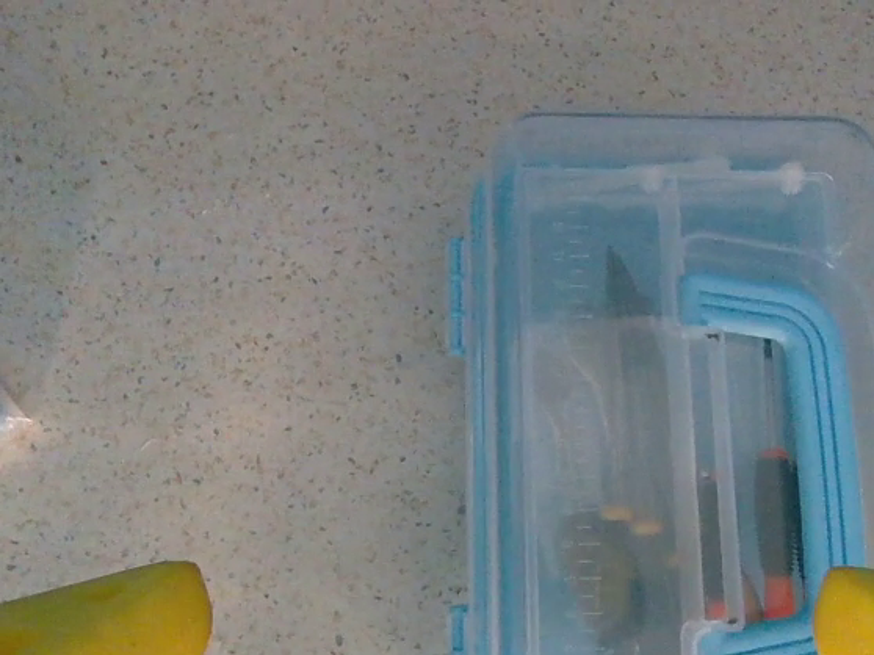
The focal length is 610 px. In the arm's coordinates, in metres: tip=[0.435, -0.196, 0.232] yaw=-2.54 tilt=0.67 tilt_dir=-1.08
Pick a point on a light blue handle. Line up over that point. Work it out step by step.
Light blue handle: pixel (771, 654)
Where the gripper would land: (474, 528)
Offset right in the picture ≈ 0.092 m
Offset up in the picture ≈ -0.034 m
Picture right, in the arm's axes = (cos(yaw), sin(yaw)) = (cos(-2.54), sin(-2.54)) = (-0.824, -0.566)
Picture up, in the arm's axes = (-sin(yaw), cos(yaw)) = (0.566, -0.824)
Move = offset right · picture right + offset up · picture up = 0.092 · (-0.824, -0.566) + (-0.034) · (0.566, -0.824) = (-0.095, -0.024) m
New position = tip + move = (0.435, -0.196) + (-0.095, -0.024) = (0.340, -0.220) m
Length of the move = √((-0.095)² + (-0.024)²) = 0.098 m
Lined up already (within 0.02 m)? 0.098 ≥ 0.02, so no
